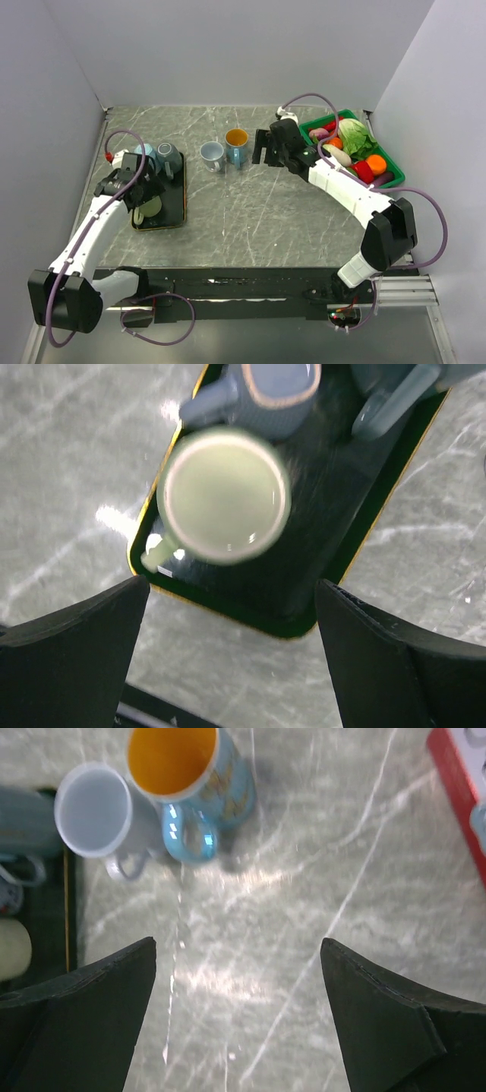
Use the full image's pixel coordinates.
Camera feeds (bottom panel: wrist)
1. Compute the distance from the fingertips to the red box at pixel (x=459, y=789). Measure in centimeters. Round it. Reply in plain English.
The red box at pixel (x=459, y=789) sits 25cm from the gripper's fingertips.
